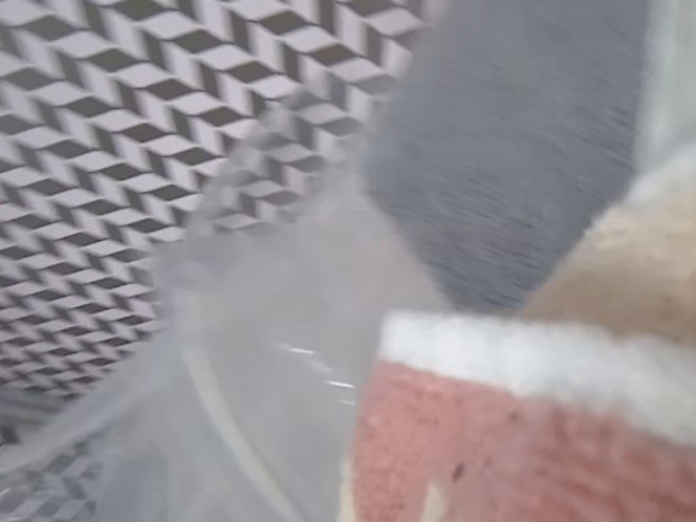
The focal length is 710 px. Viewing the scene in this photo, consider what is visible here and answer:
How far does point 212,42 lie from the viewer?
517mm

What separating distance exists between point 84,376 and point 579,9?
0.81 meters

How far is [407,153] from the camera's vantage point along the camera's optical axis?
0.776 feet

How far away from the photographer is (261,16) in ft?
1.64

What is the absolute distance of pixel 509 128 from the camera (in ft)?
0.69

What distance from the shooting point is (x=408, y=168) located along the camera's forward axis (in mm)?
237

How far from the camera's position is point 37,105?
0.56 metres

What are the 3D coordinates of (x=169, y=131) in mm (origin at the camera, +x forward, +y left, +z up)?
(584, 137, 95)

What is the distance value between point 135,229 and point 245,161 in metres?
0.16

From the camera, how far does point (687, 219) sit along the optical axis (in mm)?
63

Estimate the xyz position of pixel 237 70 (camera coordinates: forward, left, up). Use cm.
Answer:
(53.7, 7.7, 13.0)

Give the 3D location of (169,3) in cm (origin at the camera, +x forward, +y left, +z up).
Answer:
(49.2, 11.5, 15.9)

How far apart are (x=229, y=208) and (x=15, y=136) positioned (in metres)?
0.17

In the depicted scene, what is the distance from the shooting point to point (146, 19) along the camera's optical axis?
50.2cm

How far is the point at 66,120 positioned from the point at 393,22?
10.22 inches

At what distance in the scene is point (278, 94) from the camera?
0.55 metres
